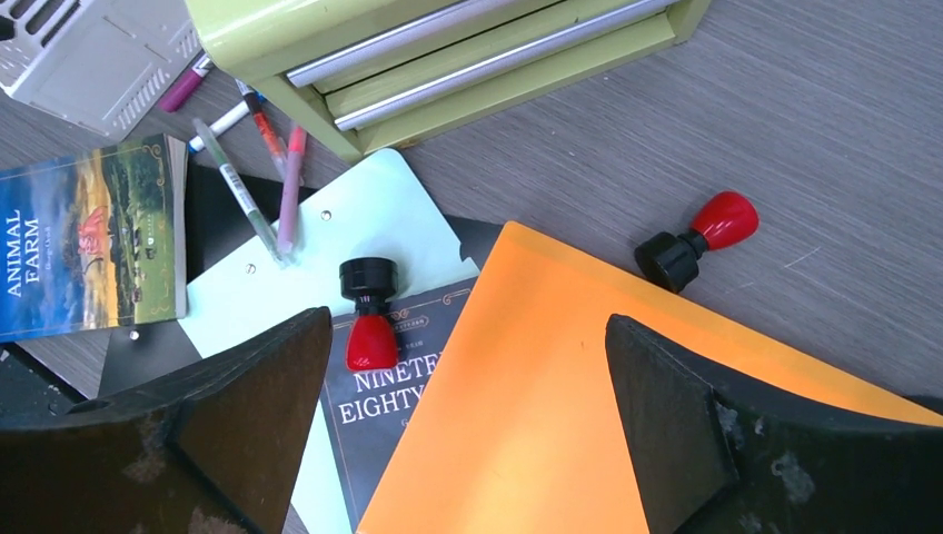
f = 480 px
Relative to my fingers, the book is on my right.
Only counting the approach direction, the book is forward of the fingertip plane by 4.6 cm.
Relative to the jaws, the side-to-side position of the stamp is 6.9 cm to the left.
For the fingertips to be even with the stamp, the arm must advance 10.4 cm.
